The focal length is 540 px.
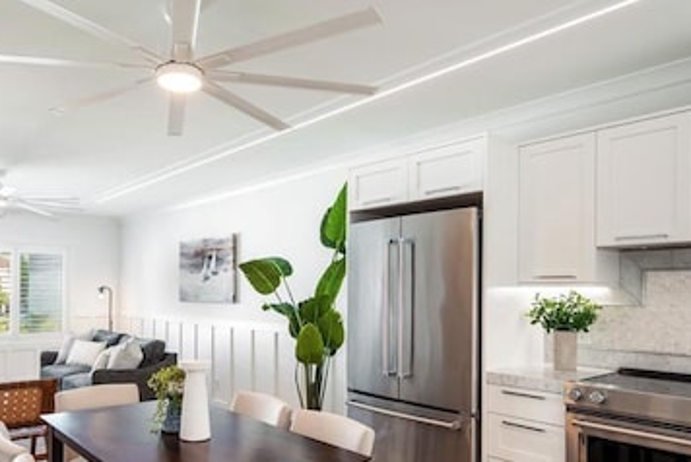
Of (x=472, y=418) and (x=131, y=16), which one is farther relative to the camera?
(x=472, y=418)

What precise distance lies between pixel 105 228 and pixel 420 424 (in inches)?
263

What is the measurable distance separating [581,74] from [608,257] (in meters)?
1.01

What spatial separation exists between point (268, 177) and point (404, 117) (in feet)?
6.58

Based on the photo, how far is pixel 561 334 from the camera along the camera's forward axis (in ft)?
11.1

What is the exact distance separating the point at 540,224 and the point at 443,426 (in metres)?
1.30

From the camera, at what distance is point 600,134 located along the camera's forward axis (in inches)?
127

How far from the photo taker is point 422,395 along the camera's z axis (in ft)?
11.1

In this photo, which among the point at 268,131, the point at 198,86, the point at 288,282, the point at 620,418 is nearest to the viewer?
the point at 198,86

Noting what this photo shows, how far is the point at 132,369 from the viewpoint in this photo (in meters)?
5.10

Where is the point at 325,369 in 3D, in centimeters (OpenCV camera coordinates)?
(-18, 114, 439)

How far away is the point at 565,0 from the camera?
2574 millimetres

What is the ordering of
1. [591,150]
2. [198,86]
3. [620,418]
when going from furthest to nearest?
[591,150]
[620,418]
[198,86]

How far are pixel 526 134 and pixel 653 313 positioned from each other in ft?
4.32

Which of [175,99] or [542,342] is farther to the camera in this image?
[542,342]

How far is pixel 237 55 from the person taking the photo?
196 cm

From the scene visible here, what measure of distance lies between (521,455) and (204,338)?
4.07 metres

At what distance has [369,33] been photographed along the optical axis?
2729 millimetres

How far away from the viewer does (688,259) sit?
327 centimetres

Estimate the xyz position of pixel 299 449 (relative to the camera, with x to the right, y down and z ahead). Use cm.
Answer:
(-19, 89, 212)

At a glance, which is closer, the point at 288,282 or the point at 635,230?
the point at 635,230

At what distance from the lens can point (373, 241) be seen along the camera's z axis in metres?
3.75

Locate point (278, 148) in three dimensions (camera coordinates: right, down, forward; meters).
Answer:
(-0.59, -0.67, 4.60)
